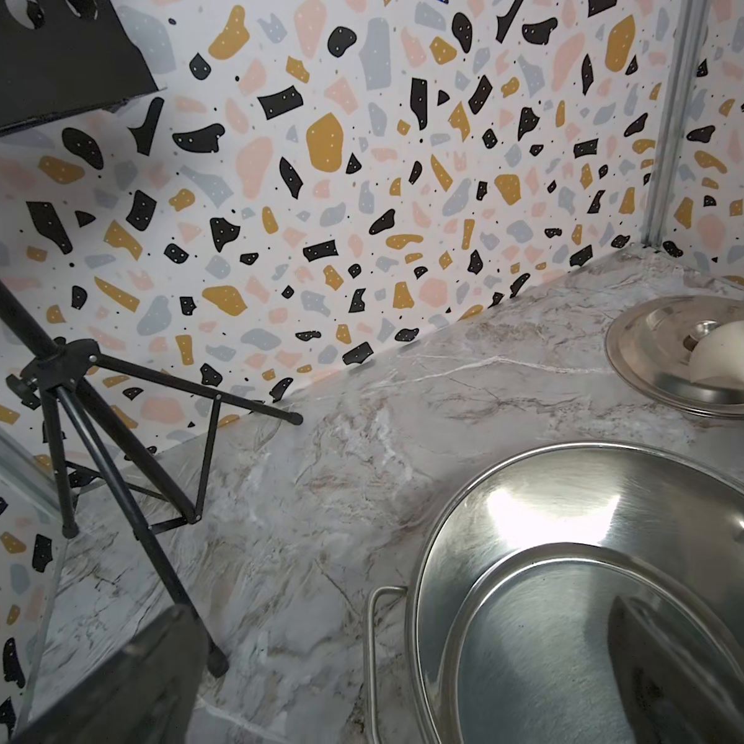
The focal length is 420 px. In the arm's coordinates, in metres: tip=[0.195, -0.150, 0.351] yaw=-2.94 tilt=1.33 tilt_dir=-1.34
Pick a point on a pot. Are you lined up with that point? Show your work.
Pot: pixel (589, 522)
Going straight down, the gripper lands: below the picture
Offset right in the picture ≈ 0.134 m
Offset up in the picture ≈ 0.180 m
Picture right, in the arm's axes = (cos(yaw), sin(yaw)) = (cos(-2.94), sin(-2.94)) = (-0.980, -0.200)
Picture up, in the arm's axes = (-sin(yaw), cos(yaw)) = (0.200, -0.980)
Move = offset right × picture right + offset up × picture up = 0.134 × (-0.980, -0.200) + 0.180 × (0.200, -0.980) = (-0.095, -0.203) m
Goal = tip + move = (0.195, -0.150) + (-0.095, -0.203) = (0.100, -0.353) m
Distance to move = √((-0.095)² + (-0.203)²) = 0.224 m
Lined up (within 0.02 m)? 0.224 ≥ 0.02, so no
